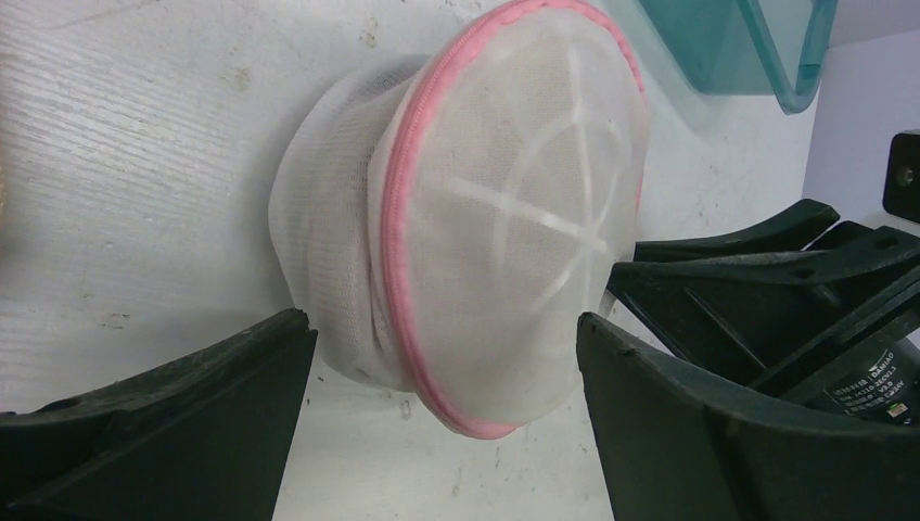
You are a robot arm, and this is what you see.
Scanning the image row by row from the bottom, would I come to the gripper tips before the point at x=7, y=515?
No
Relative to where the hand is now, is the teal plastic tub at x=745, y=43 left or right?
Right
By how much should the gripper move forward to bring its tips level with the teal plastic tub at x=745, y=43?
Approximately 26.7 centimeters
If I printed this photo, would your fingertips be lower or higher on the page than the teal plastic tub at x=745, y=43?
Lower
